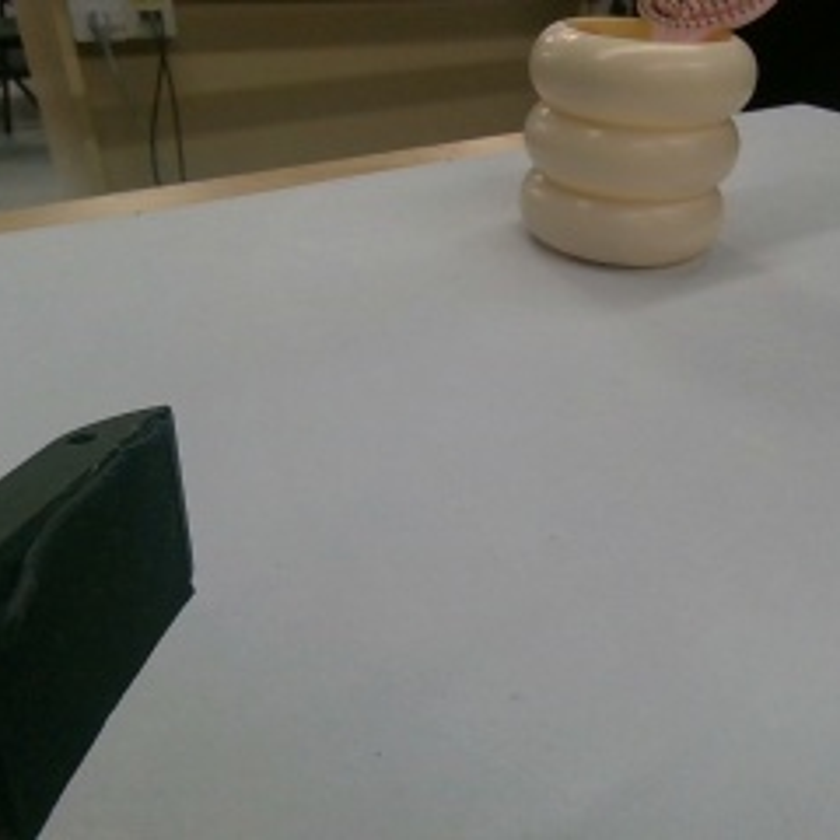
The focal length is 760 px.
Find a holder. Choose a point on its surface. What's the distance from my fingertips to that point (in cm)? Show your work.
Where the fingertips would meet: pixel (548, 463), depth ≈ 11.2 cm
Holder: pixel (638, 134), depth ≈ 32.9 cm
Forward = object depth − fingertip depth = 32.9 − 11.2 = 21.7 cm
Right of the fingertips ≈ 6.0 cm
Down from the fingertips ≈ -13.0 cm
Total distance = √(forward² + right² + down²) = √(21.7² + 6.0² + (-13.0)²) = 26.0 cm
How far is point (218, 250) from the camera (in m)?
0.366
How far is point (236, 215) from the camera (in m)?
0.405
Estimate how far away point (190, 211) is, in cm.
40.6
